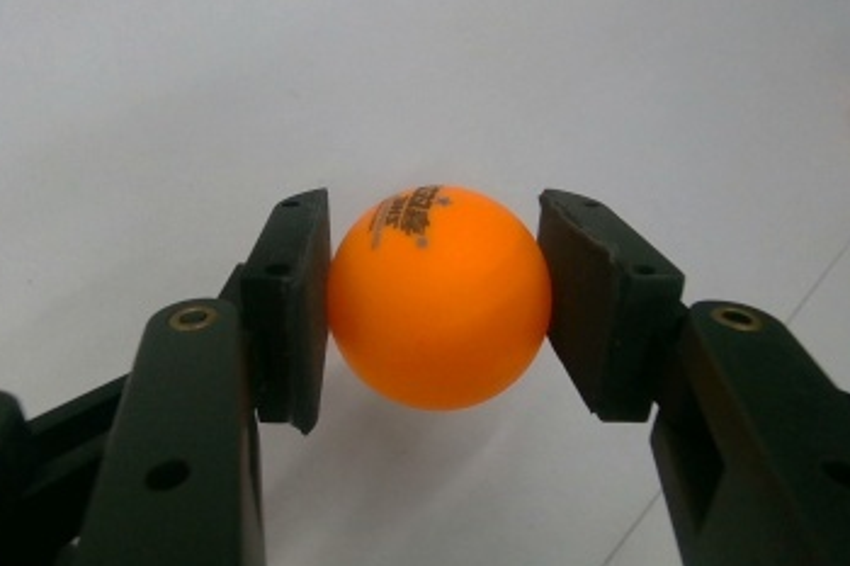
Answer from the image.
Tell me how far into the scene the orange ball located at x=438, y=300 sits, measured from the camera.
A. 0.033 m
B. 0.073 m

B

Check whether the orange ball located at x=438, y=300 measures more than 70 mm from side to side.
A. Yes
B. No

B

